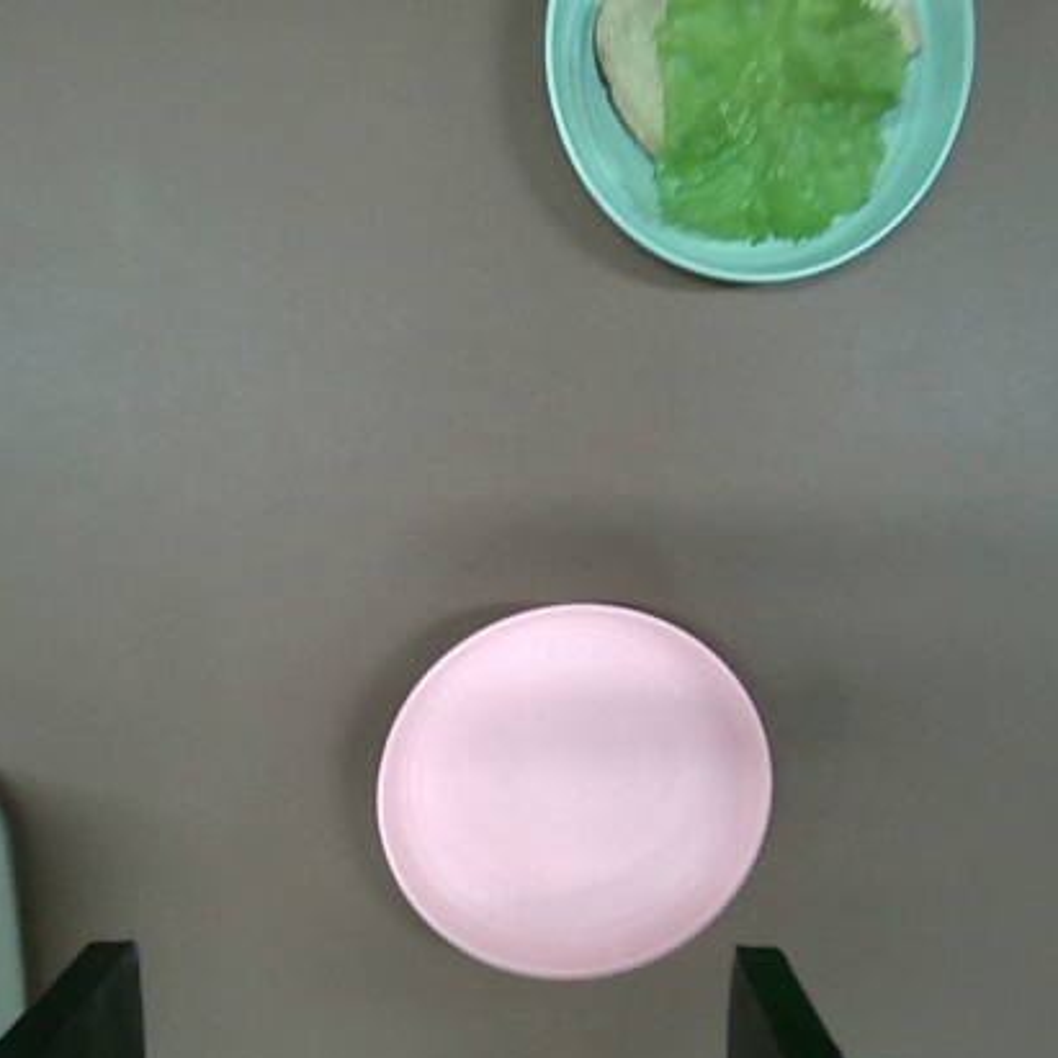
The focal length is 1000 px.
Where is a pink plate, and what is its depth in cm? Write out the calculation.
Pixel: (577, 760)
Edge pixels: (379, 791), (770, 791)
Apparent span = 770 - 379 = 391 px
Actual span ≈ 19.7 cm
Depth = focal length · actual span / apparent span = 1000 · 19.7 / 391 = 50.4 cm
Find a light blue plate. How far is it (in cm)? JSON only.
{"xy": [611, 166], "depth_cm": 46.3}
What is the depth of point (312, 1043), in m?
0.533
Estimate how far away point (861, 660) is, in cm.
52.7
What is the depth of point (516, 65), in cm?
46.3
